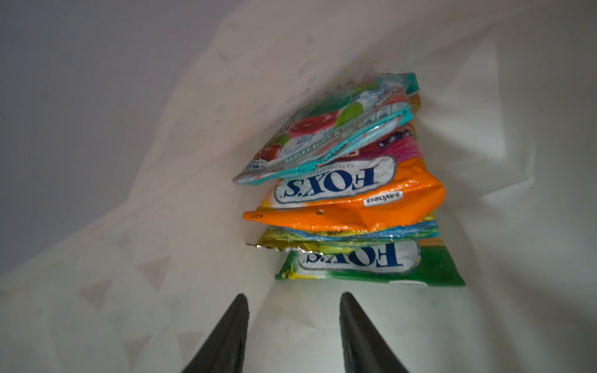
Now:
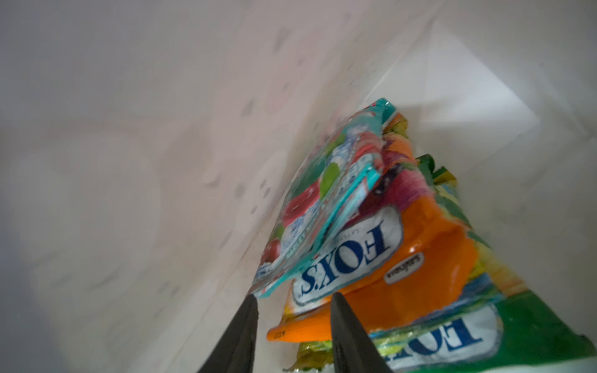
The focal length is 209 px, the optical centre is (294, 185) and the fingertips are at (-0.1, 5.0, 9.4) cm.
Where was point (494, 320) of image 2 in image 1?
[416, 256]
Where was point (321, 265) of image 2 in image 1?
[308, 181]
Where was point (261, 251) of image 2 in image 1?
[257, 150]
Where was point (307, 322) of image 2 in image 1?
[286, 213]
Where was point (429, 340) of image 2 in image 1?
[363, 258]
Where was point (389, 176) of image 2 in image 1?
[395, 136]
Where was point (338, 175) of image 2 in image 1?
[361, 113]
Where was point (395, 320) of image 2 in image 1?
[362, 227]
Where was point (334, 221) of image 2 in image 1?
[346, 146]
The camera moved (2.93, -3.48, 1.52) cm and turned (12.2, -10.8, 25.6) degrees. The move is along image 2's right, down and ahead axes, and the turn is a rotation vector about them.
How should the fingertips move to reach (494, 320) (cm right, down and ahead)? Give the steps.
Same point in image 1: (416, 256)
Lens distortion: small
Corrected for the turn = (416, 256) rotated by (-12.2, 10.8, -25.6) degrees = (524, 237)
Disparity in y = 237 - 320 = -83 px
Pixels from centre = 237 - 185 = 52 px
Depth = (focal length * move down - pixels from centre * move ahead) / disparity = (209 * (-3.48) - 52 * 1.52) / (-83) = (-727.32 - 79.04) / (-83) = -806.36 / (-83) = 9.7 cm
Right of the camera ≈ 9.4 cm
Down from the camera ≈ 5.9 cm
From the fingertips = (right, down, depth) - fingertips = (9.4, 5.9, 9.7) - (-0.1, 5.0, 9.4) = (9.5, 0.9, 0.3) cm
Between the fingers? no
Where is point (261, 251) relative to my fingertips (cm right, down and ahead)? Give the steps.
Same point in image 1: (257, 150)
Lens distortion: small, but non-square pixels can throw off triangulation
Depth by eye ≈ 19.5 cm
Right of the camera ≈ -3.0 cm
Down from the camera ≈ 5.8 cm
From the fingertips = (right, down, depth) - fingertips = (-3.0, 5.8, 19.5) - (-0.1, 5.0, 9.4) = (-2.9, 0.8, 10.1) cm
Between the fingers? no
